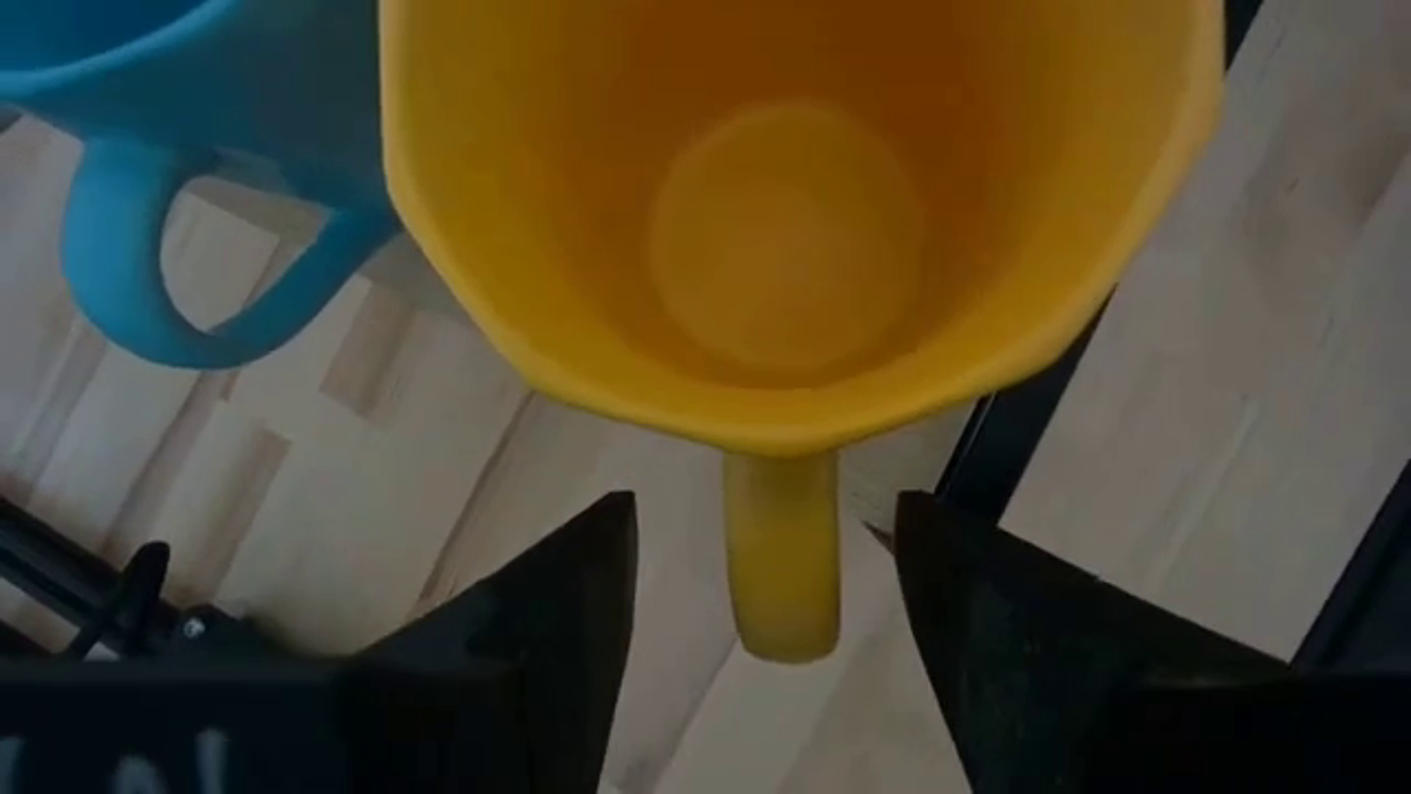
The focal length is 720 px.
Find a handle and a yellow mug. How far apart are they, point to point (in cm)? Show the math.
Handle: pixel (781, 488), depth: about 8.8 cm
Yellow mug: pixel (781, 212), depth: about 15.5 cm
Gap across the image: about 5.3 cm
Depth gap = 15.5 - 8.8 = 6.7 cm
Distance = sqrt(gap across the image^2 + depth gap^2) = sqrt(5.3^2 + 6.7^2) = 8.5 cm
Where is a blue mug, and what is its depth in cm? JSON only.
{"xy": [199, 87], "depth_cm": 8.9}
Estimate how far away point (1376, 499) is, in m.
0.294
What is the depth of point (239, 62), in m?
0.088
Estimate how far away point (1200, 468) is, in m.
0.301
